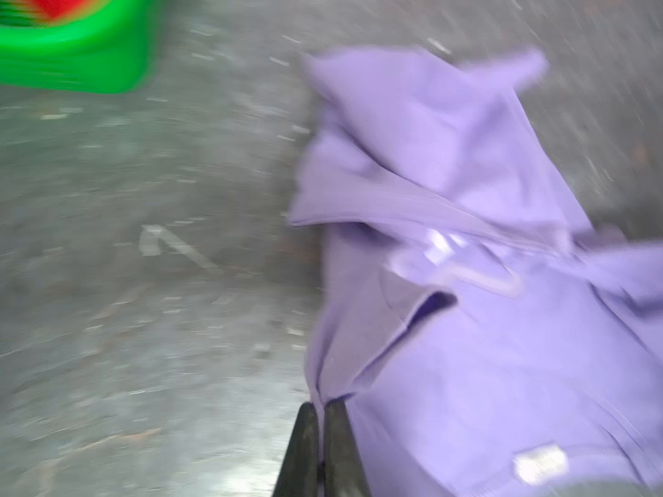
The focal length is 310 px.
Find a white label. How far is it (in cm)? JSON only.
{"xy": [543, 464], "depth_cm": 25.1}
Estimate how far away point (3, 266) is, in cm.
24.6
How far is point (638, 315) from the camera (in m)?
0.261
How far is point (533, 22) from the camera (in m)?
0.345
